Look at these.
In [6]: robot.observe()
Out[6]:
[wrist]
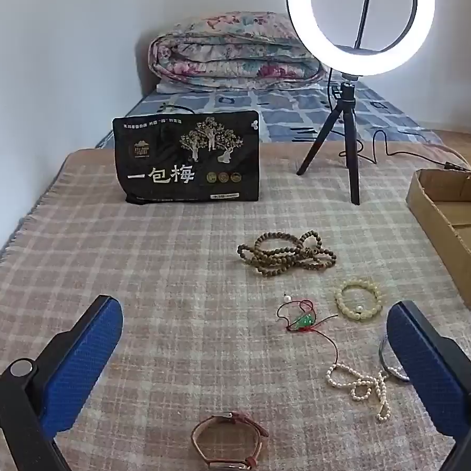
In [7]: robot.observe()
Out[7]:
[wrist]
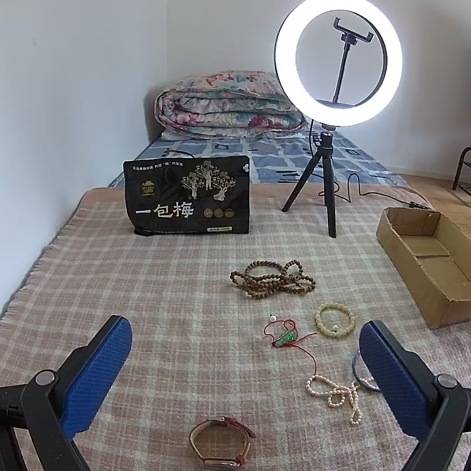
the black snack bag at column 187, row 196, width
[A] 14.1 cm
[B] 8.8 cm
A

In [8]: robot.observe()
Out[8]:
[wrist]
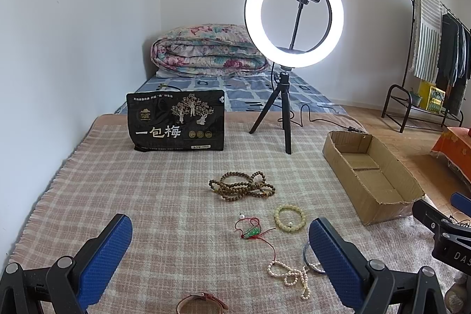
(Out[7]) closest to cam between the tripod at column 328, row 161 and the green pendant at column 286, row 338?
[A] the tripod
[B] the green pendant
B

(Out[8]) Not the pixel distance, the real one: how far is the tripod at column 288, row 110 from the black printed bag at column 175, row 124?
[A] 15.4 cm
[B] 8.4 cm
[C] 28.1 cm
C

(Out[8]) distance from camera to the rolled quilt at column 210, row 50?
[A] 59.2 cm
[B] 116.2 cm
B

